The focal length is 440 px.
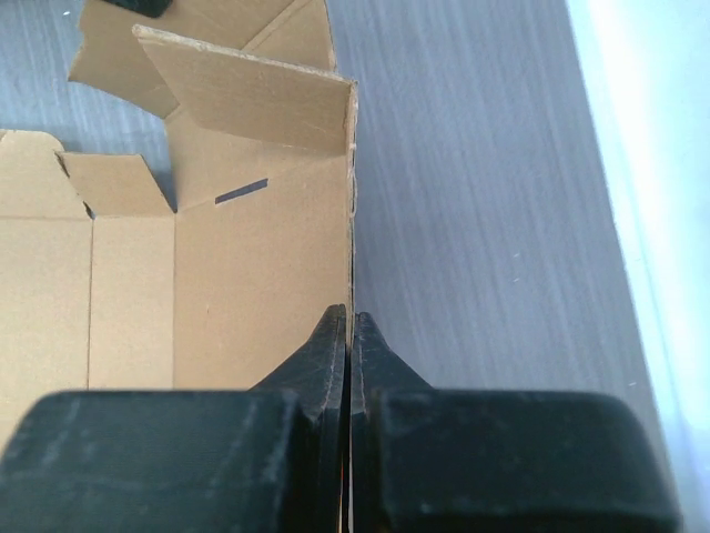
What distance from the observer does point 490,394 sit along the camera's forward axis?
0.035 metres

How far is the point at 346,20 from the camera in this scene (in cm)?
34.9

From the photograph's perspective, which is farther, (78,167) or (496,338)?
(496,338)

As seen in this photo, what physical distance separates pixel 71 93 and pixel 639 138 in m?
0.467

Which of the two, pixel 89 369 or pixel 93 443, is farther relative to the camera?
pixel 89 369

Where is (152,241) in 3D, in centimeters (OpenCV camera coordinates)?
(-14.1, -1.7, 30.0)

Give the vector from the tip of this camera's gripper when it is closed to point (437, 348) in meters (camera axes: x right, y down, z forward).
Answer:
(0.068, 0.048, 0.198)

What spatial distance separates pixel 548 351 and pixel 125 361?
32.9cm

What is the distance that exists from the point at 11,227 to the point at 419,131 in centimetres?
29.8

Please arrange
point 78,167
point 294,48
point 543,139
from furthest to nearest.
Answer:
point 543,139, point 78,167, point 294,48

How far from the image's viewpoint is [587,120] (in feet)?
1.282

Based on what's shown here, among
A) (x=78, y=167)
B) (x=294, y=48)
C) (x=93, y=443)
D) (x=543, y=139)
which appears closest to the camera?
(x=93, y=443)

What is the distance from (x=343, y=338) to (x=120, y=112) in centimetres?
28.7

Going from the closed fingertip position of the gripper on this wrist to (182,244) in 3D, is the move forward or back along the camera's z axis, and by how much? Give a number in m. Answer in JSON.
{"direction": "forward", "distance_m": 0.144}

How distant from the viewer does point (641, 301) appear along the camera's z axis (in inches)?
15.45

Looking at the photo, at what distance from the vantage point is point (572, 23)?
1.298 ft

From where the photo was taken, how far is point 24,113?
0.970 ft

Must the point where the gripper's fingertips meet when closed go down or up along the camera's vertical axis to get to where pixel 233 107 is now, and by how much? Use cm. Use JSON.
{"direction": "up", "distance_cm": 7.1}

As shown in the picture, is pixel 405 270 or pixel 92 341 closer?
pixel 92 341

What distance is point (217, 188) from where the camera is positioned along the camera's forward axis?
258 millimetres

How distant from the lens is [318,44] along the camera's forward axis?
0.165 meters

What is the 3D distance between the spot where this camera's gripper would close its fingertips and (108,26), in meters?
0.173

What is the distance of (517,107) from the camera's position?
37.7cm

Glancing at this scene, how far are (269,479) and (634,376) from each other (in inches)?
17.34

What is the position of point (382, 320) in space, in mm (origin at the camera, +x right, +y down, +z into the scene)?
(20, 42, 340)

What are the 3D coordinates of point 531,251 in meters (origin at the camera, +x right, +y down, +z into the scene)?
(0.150, -0.012, 0.371)

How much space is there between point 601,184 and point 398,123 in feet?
0.642
